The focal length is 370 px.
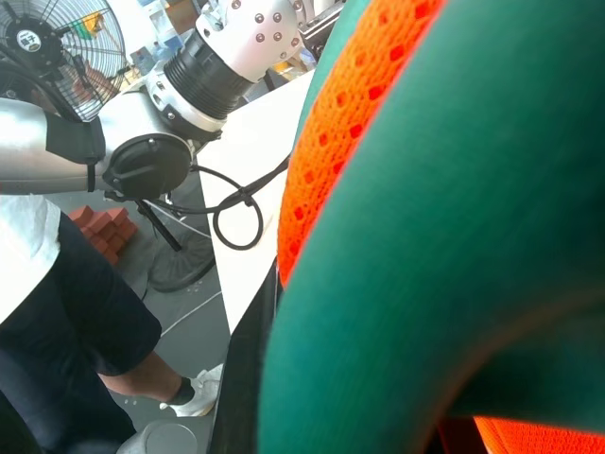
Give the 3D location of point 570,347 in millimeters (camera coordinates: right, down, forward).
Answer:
(45, 20, 61)

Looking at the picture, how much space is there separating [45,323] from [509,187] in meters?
0.755

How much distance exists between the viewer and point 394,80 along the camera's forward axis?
6.1 centimetres

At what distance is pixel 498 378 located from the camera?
65 millimetres

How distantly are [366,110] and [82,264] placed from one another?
2.611 ft

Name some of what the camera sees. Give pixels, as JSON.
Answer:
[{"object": "person", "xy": [57, 285]}]

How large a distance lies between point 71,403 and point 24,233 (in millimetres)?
314

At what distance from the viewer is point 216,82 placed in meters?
0.266

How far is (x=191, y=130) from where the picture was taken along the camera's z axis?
28.9cm

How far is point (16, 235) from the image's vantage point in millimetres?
550

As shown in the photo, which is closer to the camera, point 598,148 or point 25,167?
point 598,148

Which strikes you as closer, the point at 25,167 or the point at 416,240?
the point at 416,240

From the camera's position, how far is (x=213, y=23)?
246 millimetres

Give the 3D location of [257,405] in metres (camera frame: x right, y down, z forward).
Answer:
(-0.007, 0.032, 0.066)

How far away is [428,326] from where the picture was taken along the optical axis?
55 millimetres

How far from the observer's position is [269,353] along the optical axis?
0.068 m

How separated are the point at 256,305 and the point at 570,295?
0.055m
